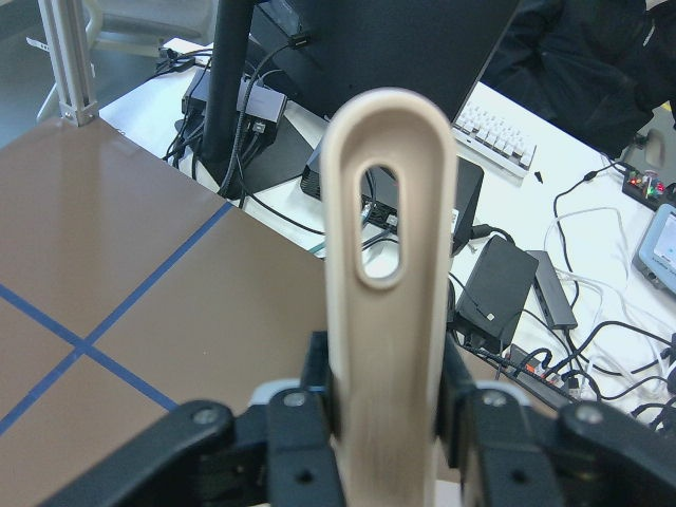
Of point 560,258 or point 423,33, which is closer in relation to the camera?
point 423,33

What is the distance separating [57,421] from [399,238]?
0.436 metres

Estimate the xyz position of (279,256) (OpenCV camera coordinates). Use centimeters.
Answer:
(-8.0, 0.5, 62.2)

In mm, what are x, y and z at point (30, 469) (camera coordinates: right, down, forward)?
(-264, 184, 410)

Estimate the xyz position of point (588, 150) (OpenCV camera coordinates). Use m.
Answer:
(0.615, -0.254, 1.219)

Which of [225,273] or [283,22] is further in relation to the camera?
[283,22]

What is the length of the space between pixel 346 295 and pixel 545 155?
1130 mm

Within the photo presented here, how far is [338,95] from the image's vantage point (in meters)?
0.655

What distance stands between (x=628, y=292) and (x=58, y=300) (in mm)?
955

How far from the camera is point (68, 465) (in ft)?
1.380

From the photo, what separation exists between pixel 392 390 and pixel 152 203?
541 mm

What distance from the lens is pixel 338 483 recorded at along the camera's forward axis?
3.27 inches

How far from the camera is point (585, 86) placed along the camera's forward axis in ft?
4.832

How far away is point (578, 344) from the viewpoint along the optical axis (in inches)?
32.29

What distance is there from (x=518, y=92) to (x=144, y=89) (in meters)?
1.151

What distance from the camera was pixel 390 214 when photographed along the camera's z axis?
759 millimetres

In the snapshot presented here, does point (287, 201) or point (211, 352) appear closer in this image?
point (211, 352)

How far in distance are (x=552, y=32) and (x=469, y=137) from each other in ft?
2.339

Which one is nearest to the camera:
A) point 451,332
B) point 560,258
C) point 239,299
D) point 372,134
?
point 372,134

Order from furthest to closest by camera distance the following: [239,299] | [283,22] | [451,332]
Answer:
1. [451,332]
2. [283,22]
3. [239,299]

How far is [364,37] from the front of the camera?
547 mm

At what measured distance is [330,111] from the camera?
0.691 m

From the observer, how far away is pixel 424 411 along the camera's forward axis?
146mm
